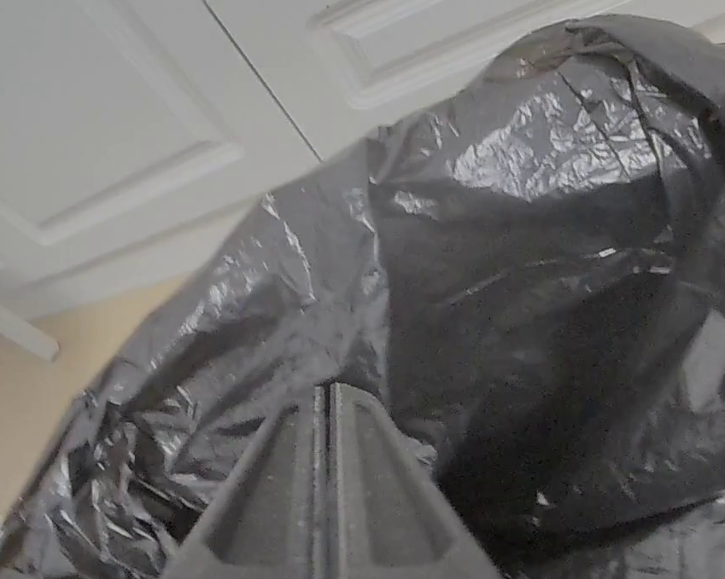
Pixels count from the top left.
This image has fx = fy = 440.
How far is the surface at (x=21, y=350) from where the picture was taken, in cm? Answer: 60.7 centimetres
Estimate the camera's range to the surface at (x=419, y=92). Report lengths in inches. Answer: 12.3 inches
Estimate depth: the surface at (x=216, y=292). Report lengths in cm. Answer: 10.4 centimetres
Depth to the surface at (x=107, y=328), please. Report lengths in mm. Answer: 540 millimetres
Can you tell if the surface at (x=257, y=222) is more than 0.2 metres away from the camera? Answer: no
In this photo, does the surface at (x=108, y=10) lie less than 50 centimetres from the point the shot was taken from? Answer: yes
